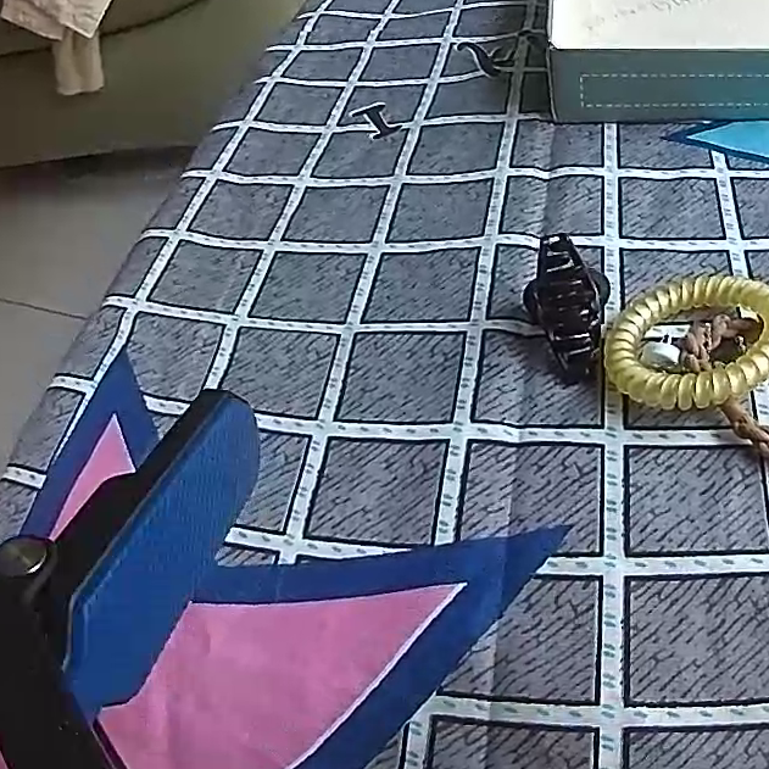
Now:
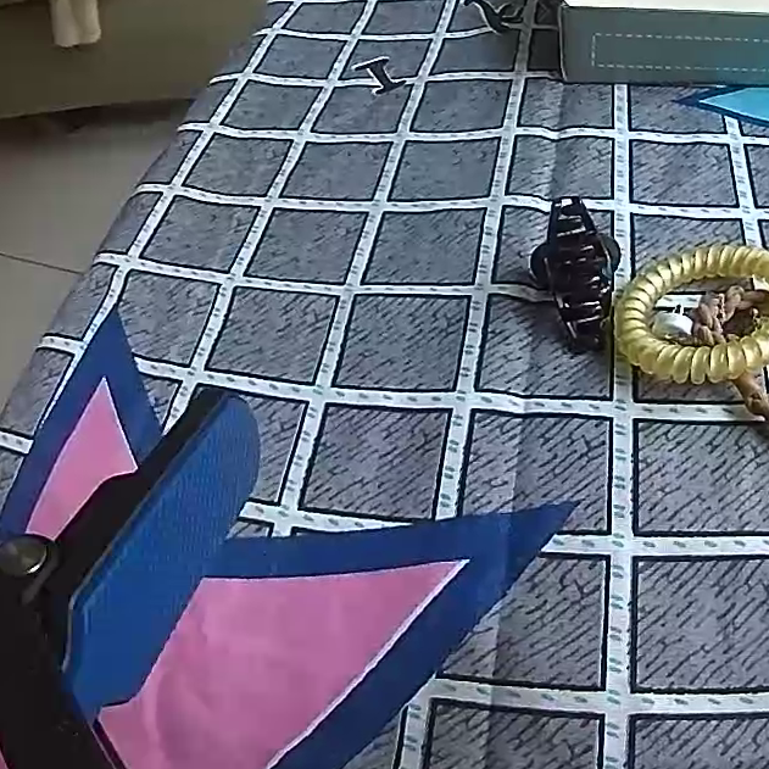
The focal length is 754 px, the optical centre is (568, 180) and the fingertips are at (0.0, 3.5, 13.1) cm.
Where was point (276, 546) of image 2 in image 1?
[281, 573]
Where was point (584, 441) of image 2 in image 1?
[576, 468]
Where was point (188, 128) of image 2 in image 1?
[191, 175]
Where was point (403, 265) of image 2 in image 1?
[401, 303]
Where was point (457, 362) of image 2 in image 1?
[454, 395]
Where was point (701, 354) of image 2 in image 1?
[687, 380]
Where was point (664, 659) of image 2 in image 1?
[656, 674]
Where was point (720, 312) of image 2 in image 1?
[707, 341]
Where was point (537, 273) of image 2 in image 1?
[529, 308]
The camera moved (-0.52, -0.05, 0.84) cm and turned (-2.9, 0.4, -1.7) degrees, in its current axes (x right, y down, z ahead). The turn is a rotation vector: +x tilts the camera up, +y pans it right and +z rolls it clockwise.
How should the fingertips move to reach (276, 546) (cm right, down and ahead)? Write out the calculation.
Same point in image 1: (281, 573)
Lens distortion: too large to triangulate
Depth ≈ 16.2 cm
Right of the camera ≈ -7.3 cm
Down from the camera ≈ 9.1 cm
From the fingertips = (right, down, depth) − fingertips = (-7.3, 9.1, 16.2) − (0.0, 3.5, 13.1) = (-7.3, 5.6, 3.1) cm
Between the fingers? no
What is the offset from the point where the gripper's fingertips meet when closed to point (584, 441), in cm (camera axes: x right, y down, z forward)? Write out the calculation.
Same point in image 1: (576, 468)
Lens distortion: small
Without the rotation = (576, 468) rotated by (2.9, -0.4, 1.7) degrees = (563, 425)
Disparity in x = 563 − 584 = -21 px
Pixels from centre = 563 − 568 = -5 px
Depth = (focal length × move right − pixels from centre × move ahead) / disparity = (754 × (-0.52) − (-5) × 0.84) / (-21) = (-392.08 − (-4.2)) / (-21) = -387.88 / (-21) = 18.5 cm
Right of the camera ≈ 0.4 cm
Down from the camera ≈ 6.7 cm
From the fingertips = (right, down, depth) − fingertips = (0.4, 6.7, 18.5) − (0.0, 3.5, 13.1) = (0.4, 3.2, 5.4) cm
Between the fingers? no
